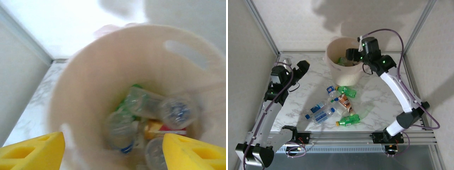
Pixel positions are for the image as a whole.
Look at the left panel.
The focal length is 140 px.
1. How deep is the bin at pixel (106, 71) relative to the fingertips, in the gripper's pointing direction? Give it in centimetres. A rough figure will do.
24 cm
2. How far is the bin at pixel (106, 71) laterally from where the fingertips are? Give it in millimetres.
left: 19 mm
